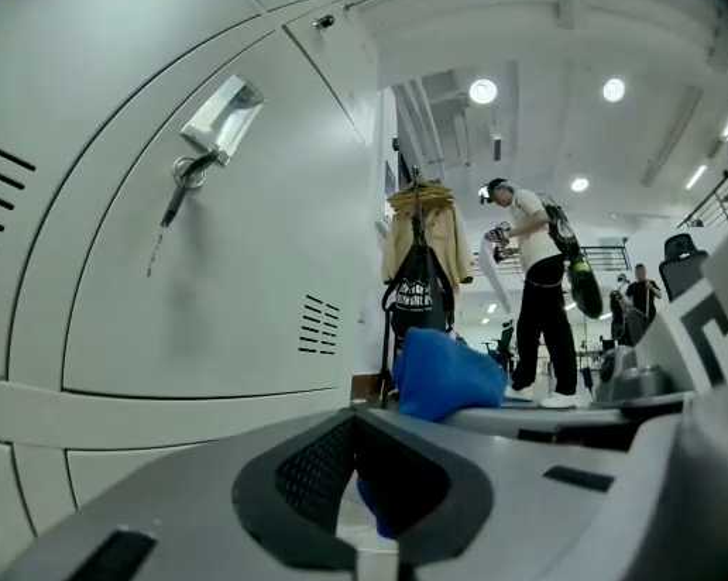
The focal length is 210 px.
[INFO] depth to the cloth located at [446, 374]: 9.9 cm
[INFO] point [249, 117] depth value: 15.1 cm
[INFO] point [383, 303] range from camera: 110.6 cm
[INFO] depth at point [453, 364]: 10.3 cm
